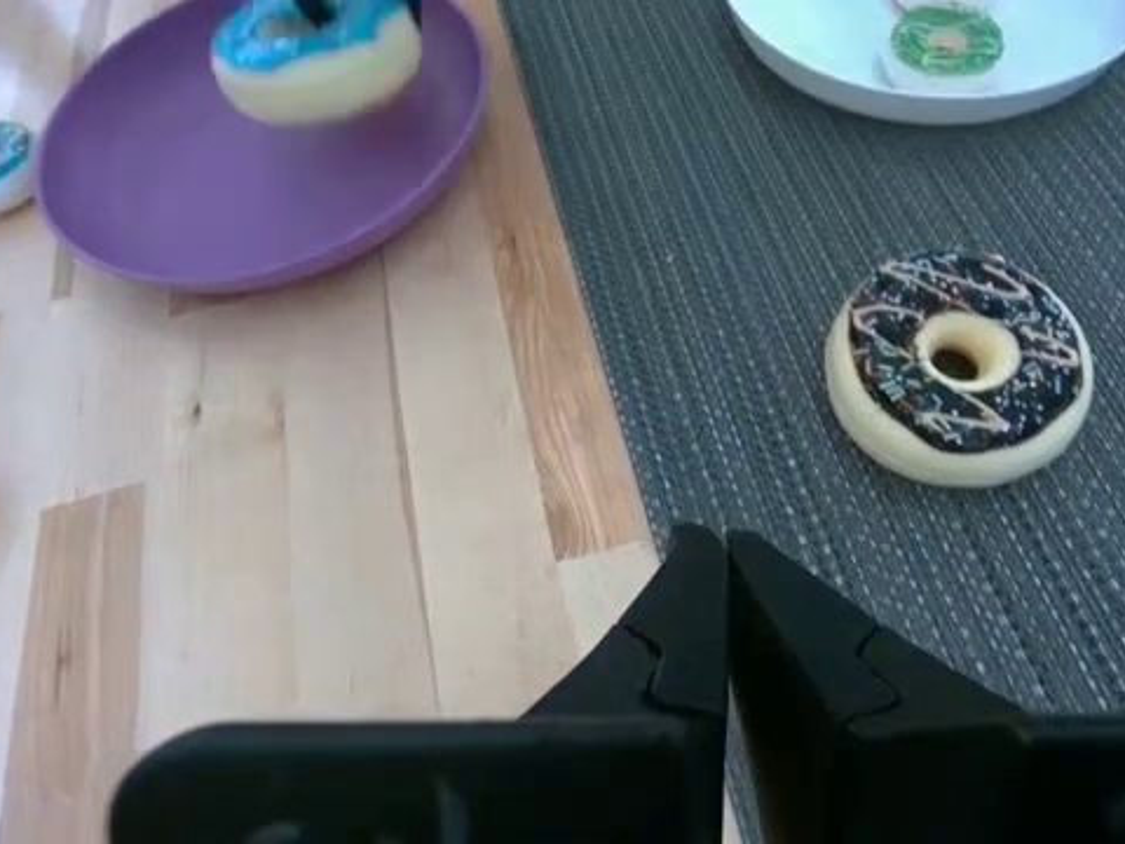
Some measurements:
**need width of the cream mini donut at <957, 350>
(in millimetres) Number only.**
80

**Estimate the camera's range to the cream mini donut at <957, 350>. (in millimetres) Number only.**
250

